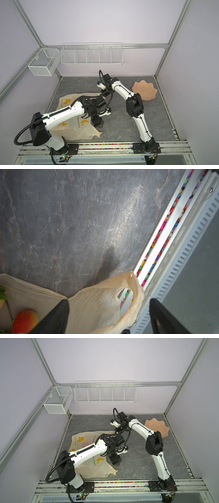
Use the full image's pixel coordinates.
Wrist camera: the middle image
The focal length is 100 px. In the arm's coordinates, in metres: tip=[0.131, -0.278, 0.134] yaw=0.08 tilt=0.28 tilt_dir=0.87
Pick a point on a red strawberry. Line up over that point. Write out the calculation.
Red strawberry: pixel (25, 320)
Spot straight below the gripper: (93, 256)
Offset right in the image ≈ -0.135 m
Offset up in the image ≈ -0.102 m
Image right, in the arm's axes = (cos(yaw), sin(yaw)) = (cos(0.08), sin(0.08)) = (0.997, 0.080)
Image up, in the arm's axes = (-sin(yaw), cos(yaw)) = (-0.080, 0.997)
Move = offset right * image right + offset up * image up = -0.135 * (0.997, 0.080) + (-0.102) * (-0.080, 0.997) = (-0.126, -0.112) m
Target = tip + move = (0.131, -0.278) + (-0.126, -0.112) = (0.005, -0.390) m
Distance to move = sqrt((-0.126)^2 + (-0.112)^2) = 0.169 m
Lined up already (within 0.02 m)? 0.169 >= 0.02, so no
